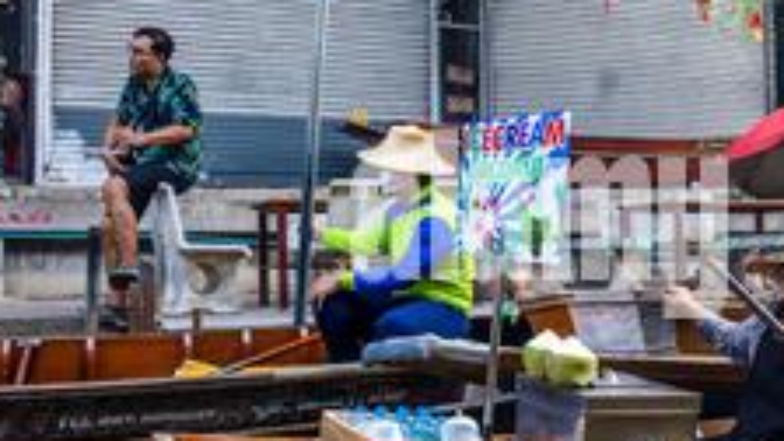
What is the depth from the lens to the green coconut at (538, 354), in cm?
519.5
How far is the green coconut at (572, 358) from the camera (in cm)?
502.3
